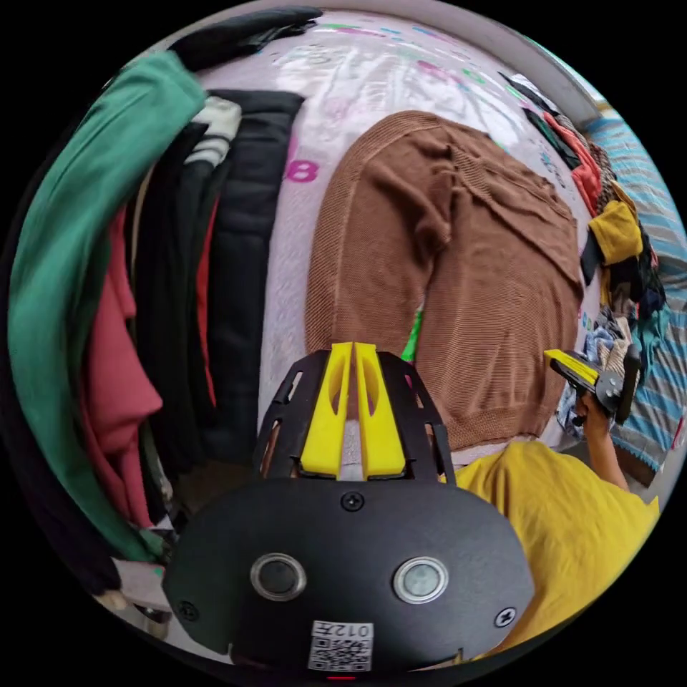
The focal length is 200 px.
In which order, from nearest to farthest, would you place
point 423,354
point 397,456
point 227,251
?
point 397,456 < point 227,251 < point 423,354

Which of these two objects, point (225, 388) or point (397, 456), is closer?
point (397, 456)

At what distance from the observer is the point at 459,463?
0.922 feet

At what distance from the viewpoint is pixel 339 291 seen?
0.677ft

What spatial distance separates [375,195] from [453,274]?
0.135m

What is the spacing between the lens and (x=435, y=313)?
0.232 meters

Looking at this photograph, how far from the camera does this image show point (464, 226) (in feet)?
0.699

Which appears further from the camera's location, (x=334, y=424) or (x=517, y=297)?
(x=517, y=297)

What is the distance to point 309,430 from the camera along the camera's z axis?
73 millimetres

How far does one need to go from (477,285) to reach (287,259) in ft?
0.820

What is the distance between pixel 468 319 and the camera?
24.1cm

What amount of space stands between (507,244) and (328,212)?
278 millimetres

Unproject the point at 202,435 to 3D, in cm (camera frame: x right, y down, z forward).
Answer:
(-18.7, 11.0, 20.7)

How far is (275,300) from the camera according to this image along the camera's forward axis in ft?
0.713

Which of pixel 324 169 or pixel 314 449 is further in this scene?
pixel 324 169

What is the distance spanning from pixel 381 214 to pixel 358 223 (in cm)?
3.1

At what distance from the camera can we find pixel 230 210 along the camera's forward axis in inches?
6.51

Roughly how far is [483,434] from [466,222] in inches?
12.88

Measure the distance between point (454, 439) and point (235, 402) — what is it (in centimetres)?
31.6

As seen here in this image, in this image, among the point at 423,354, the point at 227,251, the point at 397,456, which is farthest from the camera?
the point at 423,354

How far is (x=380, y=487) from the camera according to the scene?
5.0cm

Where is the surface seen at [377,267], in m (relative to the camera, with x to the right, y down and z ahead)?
(0.035, -0.092, 0.212)

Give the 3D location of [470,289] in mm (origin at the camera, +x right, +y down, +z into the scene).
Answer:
(167, -82, 235)
